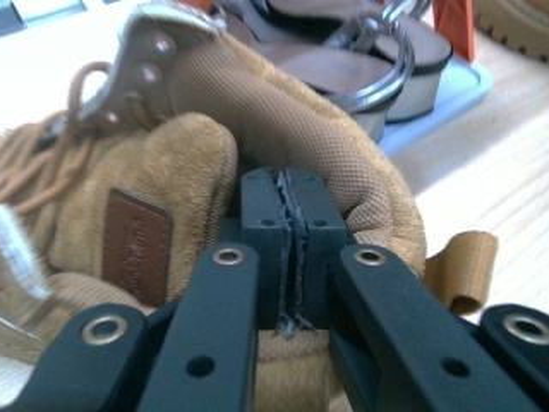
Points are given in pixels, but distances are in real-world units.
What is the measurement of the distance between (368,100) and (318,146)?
9.5cm

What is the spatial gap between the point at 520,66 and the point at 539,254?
0.197 metres

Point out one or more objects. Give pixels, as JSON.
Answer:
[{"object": "laces", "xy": [36, 201]}, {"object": "brown label", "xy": [138, 246]}]

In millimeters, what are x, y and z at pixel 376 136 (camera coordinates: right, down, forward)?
(69, -47, 257)

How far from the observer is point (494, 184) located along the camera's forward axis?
0.895ft

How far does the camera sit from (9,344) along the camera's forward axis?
6.57 inches

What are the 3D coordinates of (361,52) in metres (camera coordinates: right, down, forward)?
(0.057, -0.102, 0.249)

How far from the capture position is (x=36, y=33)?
1.091 ft

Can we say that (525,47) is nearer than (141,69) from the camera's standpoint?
No

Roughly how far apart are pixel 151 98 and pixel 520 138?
0.941 ft

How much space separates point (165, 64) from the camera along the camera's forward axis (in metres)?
0.134

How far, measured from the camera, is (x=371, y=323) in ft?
0.205

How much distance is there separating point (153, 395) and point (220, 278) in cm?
2.6

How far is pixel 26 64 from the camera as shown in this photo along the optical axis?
1.015 feet

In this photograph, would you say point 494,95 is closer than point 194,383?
No

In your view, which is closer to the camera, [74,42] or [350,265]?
[350,265]

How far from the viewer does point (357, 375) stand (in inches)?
2.78

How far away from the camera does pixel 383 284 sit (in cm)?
6.9
